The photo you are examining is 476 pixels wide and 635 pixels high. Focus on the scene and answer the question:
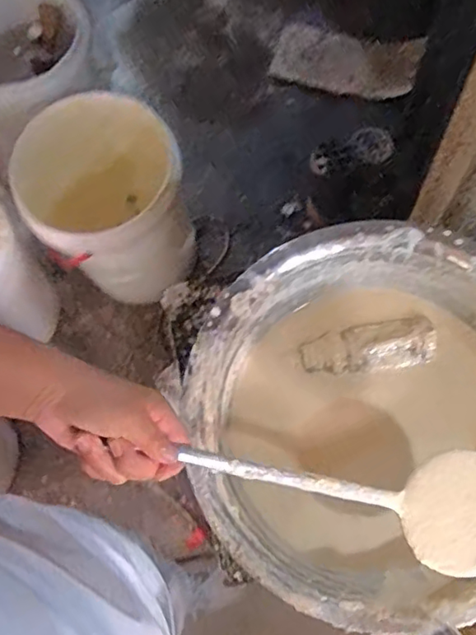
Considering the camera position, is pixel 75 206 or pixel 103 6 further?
pixel 103 6

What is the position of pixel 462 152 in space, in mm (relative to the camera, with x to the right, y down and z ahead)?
(301, -219, 776)

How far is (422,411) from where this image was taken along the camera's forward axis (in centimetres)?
67.0

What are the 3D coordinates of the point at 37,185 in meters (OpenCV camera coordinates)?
(-0.397, -0.258, 1.209)

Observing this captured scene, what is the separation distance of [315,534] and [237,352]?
0.749ft

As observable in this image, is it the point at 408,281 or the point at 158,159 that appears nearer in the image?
the point at 408,281

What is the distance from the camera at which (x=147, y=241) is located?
1092 mm

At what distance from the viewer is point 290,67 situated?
1379mm

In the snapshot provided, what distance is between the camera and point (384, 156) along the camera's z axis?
1276 millimetres

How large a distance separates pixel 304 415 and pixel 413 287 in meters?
0.21

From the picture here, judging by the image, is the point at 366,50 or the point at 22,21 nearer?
the point at 22,21

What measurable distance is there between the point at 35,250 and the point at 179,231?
0.33 metres

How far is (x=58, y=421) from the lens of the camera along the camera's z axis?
1.353ft

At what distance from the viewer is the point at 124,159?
1215 mm

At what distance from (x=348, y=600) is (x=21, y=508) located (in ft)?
1.03

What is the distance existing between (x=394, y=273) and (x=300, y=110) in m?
0.81

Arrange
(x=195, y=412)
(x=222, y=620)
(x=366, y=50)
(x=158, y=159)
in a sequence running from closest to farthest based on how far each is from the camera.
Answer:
(x=195, y=412) < (x=222, y=620) < (x=158, y=159) < (x=366, y=50)

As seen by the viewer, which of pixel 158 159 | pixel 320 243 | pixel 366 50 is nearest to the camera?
pixel 320 243

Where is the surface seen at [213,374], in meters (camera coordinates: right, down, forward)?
(-0.026, 0.063, 0.631)

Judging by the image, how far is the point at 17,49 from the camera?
45.89 inches

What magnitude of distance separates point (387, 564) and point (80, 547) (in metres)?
0.36

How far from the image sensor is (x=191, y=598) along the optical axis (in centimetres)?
106.3

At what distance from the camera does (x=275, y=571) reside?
1.769 feet
